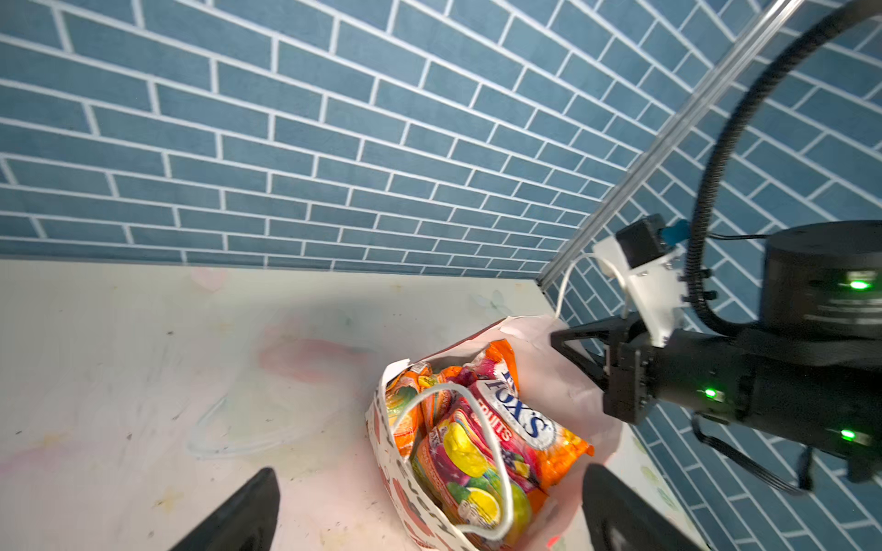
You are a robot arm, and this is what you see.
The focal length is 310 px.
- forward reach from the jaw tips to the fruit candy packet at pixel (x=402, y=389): 17 centimeters
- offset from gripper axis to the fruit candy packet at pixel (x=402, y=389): 2 centimeters to the left, 12 centimeters down
